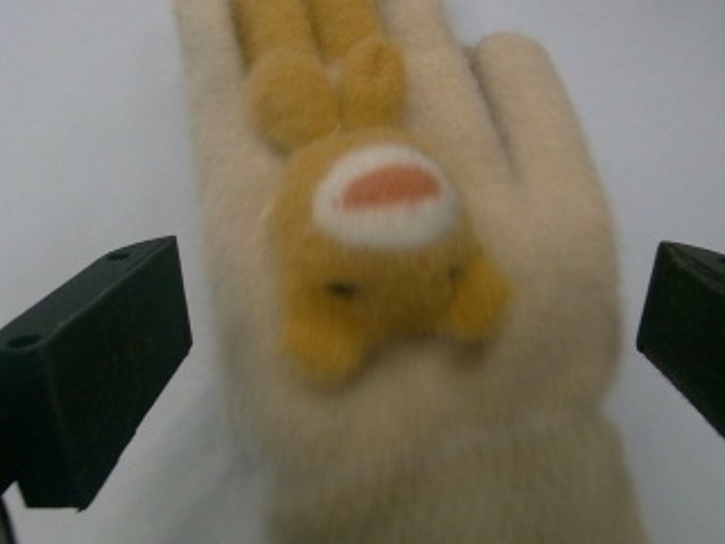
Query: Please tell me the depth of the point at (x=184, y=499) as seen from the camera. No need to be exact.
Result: 12 cm.
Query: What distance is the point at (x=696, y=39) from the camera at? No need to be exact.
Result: 16 cm.
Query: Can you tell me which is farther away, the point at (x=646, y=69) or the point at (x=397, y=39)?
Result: The point at (x=646, y=69).
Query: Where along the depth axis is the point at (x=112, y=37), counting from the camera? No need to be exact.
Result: 16 cm.
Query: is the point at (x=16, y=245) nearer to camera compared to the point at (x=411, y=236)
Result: No.
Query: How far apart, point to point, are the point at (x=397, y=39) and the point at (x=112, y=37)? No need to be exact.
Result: 9 cm.
